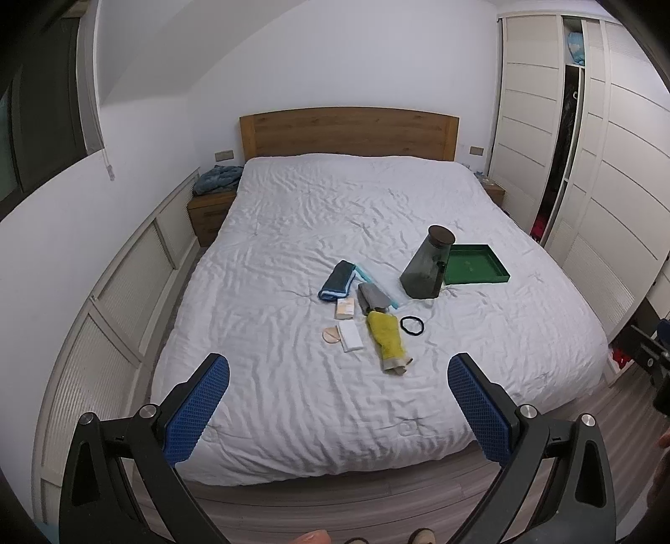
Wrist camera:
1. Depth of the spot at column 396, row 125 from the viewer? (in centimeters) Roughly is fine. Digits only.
184
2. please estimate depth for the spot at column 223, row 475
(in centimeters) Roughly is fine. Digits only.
49
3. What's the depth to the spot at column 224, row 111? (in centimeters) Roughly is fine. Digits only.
165
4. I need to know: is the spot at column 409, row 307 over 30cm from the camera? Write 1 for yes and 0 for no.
1
